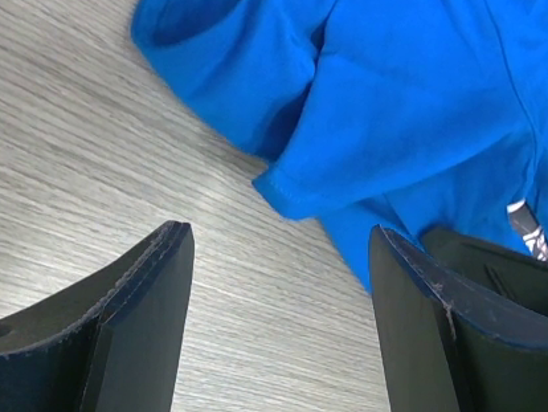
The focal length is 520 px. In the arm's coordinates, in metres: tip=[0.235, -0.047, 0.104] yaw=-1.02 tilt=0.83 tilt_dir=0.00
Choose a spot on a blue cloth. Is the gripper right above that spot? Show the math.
Blue cloth: at (400, 52)
Going straight down, the gripper lands at: (175, 179)
Offset right in the picture ≈ 0.111 m
Offset up in the picture ≈ 0.056 m
Picture right, in the arm's axes = (cos(yaw), sin(yaw)) = (cos(-1.02), sin(-1.02)) = (0.523, -0.852)
Picture up, in the arm's axes = (-sin(yaw), cos(yaw)) = (0.852, 0.523)
Move = offset right × picture right + offset up × picture up = 0.111 × (0.523, -0.852) + 0.056 × (0.852, 0.523) = (0.106, -0.065) m
New position = tip + move = (0.235, -0.047) + (0.106, -0.065) = (0.341, -0.112) m
Distance to move = √(0.106² + (-0.065)²) = 0.124 m
Lined up (within 0.02 m)? 0.124 ≥ 0.02, so no
